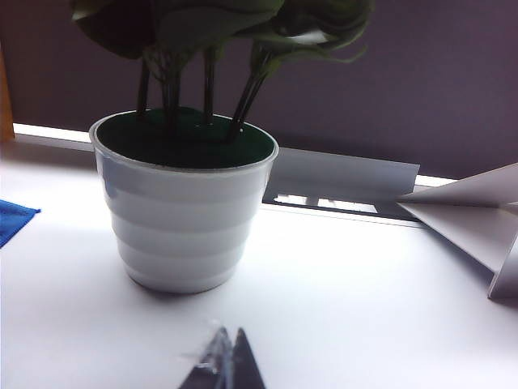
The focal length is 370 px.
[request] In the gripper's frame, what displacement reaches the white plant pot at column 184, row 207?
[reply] Left by 55mm / down by 65mm / forward by 177mm
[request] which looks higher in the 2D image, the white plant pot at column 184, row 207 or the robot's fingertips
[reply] The white plant pot at column 184, row 207
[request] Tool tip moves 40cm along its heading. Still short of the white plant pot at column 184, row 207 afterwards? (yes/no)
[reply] No
